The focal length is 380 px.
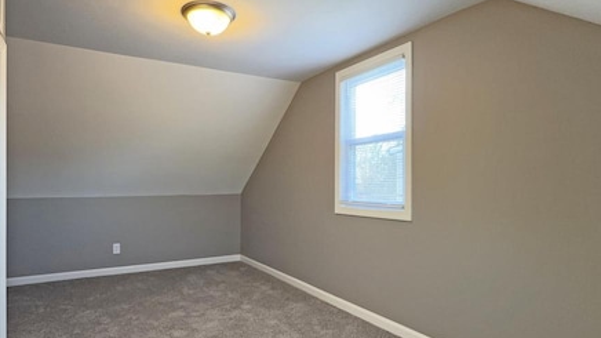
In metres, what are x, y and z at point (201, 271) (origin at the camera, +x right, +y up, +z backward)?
(-1.21, -1.25, -4.46)

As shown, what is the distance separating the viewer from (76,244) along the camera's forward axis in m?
4.08

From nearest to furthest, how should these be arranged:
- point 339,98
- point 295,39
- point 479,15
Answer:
point 479,15
point 295,39
point 339,98

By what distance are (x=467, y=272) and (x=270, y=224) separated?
97.0 inches

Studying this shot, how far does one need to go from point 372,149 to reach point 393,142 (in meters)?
0.22

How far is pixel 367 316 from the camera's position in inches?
118

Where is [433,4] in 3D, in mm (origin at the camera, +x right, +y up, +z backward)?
(777, 968, -2343)

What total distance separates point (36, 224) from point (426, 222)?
3957 mm

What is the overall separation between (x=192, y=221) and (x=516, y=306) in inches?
147

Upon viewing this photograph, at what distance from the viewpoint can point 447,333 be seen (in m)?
2.45

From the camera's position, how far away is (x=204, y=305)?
129 inches

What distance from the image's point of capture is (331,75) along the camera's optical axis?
3495 mm

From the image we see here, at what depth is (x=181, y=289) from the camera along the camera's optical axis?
3.74m

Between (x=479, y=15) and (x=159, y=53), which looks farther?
(x=159, y=53)

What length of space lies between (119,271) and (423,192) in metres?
3.56

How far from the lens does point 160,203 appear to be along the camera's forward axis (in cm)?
463

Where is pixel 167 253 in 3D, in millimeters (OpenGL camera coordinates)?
(-1693, -1068, -4609)

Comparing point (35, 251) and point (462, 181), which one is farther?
point (35, 251)

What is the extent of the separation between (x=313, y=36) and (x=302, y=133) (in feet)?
4.22

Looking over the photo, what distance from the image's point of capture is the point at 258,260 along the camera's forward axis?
464 cm

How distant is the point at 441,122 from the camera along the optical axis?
8.33 feet

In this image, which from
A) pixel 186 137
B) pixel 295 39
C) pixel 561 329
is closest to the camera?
pixel 561 329

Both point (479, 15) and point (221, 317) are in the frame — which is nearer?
point (479, 15)
